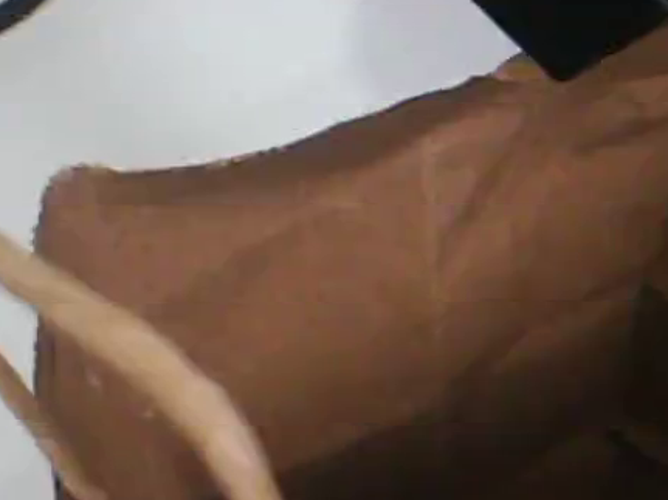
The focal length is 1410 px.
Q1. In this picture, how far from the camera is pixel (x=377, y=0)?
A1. Roughly 24.8 in

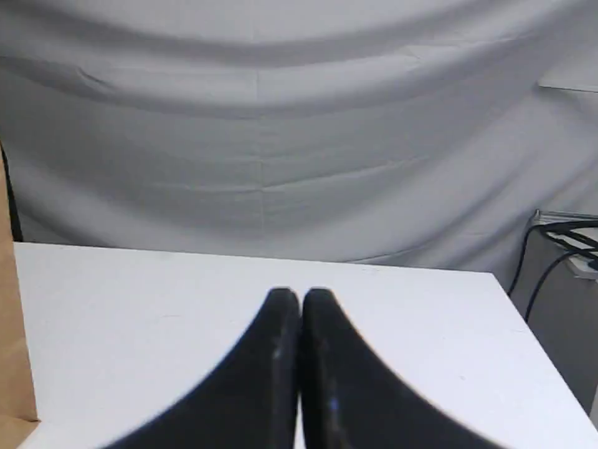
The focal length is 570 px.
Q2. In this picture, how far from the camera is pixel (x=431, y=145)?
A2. Roughly 47.9 in

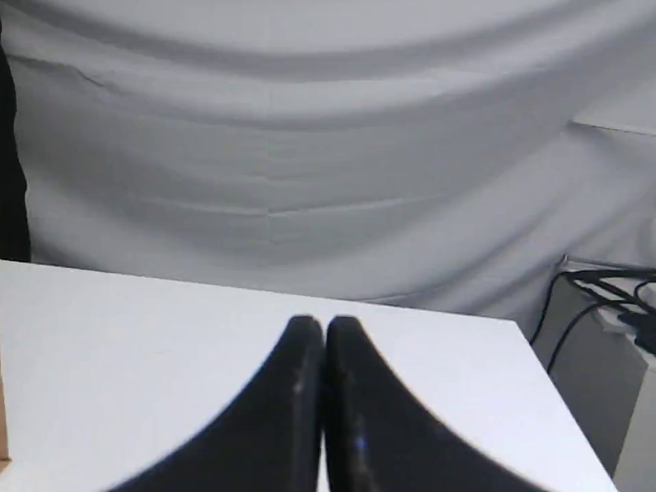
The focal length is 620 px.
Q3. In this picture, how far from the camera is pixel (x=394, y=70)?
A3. Roughly 44.4 in

